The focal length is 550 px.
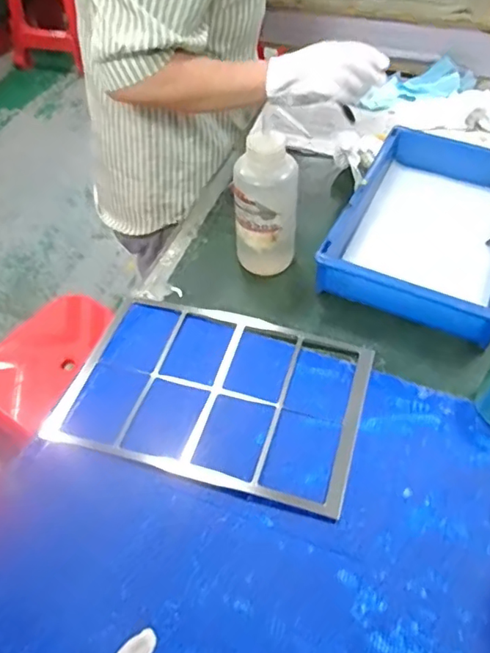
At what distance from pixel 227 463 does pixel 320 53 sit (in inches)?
20.55

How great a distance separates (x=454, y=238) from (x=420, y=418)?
26.6 cm

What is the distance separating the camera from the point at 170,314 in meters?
0.640

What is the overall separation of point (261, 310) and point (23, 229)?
155.6 centimetres

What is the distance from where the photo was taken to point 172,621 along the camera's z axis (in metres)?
0.439

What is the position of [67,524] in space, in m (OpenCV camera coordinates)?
(-0.157, 0.176, 0.496)

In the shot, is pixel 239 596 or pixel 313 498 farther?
pixel 313 498

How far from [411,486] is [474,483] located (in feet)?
0.193

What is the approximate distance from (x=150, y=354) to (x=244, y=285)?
0.485ft

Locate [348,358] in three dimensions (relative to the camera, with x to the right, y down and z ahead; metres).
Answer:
(0.112, 0.034, 0.597)

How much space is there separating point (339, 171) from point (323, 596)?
58.8 centimetres

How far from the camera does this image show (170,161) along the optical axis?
85.9 centimetres

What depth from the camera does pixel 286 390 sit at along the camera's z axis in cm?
57.1

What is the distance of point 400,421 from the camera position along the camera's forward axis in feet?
1.789

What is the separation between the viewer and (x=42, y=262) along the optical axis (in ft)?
6.101

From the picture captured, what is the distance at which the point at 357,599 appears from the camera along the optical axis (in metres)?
0.444

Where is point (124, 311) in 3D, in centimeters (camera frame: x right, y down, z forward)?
(-14.2, -1.8, 66.2)

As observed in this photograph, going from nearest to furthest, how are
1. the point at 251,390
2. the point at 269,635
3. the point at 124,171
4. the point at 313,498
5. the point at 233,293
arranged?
1. the point at 269,635
2. the point at 313,498
3. the point at 251,390
4. the point at 233,293
5. the point at 124,171

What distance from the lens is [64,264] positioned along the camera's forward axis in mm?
1865

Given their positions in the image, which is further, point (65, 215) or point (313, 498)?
point (65, 215)

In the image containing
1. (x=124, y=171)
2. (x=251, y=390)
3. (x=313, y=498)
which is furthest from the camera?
(x=124, y=171)

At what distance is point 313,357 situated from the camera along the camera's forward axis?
600 mm

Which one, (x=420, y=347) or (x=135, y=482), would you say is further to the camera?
(x=420, y=347)
